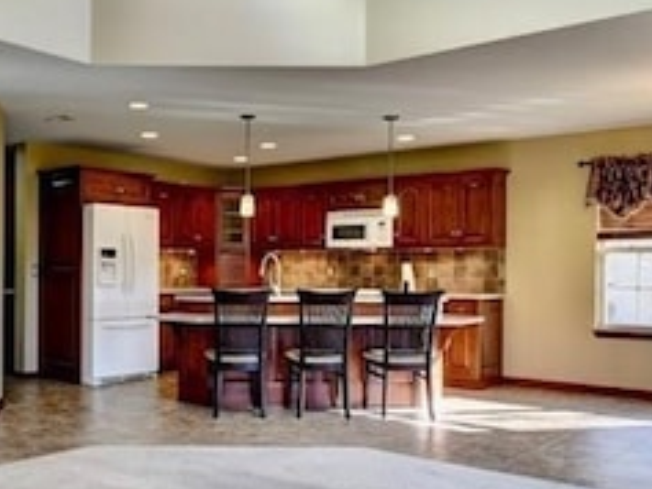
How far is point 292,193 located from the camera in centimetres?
1065

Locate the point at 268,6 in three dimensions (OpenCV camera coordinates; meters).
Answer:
(-0.41, -1.54, 5.44)

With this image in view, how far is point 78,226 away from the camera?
8.13 m

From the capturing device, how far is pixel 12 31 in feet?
15.3

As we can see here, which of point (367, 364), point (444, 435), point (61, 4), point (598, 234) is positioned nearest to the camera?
point (61, 4)

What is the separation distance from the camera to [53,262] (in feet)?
27.6

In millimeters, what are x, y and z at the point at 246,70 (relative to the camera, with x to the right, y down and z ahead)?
(-564, -1171, 5582)

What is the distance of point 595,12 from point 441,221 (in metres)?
4.77

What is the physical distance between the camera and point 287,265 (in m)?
11.0

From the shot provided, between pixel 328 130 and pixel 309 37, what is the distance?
2.95 metres

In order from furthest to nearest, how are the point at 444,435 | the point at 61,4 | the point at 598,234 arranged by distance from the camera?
the point at 598,234 > the point at 444,435 > the point at 61,4

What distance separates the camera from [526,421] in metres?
6.92

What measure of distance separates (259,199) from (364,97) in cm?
432

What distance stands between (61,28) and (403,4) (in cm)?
218

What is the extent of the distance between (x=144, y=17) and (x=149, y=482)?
9.66ft

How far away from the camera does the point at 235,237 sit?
1083cm

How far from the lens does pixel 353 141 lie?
9277 millimetres

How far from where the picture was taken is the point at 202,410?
6767 mm

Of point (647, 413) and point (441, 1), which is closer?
point (441, 1)

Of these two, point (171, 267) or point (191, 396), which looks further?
point (171, 267)

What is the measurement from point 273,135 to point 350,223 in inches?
73.4

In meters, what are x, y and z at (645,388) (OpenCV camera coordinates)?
(2.94, 1.40, 8.62)

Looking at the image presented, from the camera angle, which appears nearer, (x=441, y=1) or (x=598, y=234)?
(x=441, y=1)
